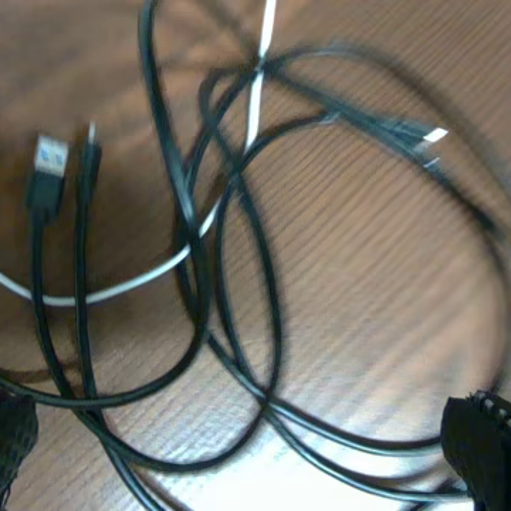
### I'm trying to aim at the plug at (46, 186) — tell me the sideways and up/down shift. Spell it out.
left eight centimetres, up one centimetre

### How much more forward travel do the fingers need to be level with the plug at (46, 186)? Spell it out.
twelve centimetres

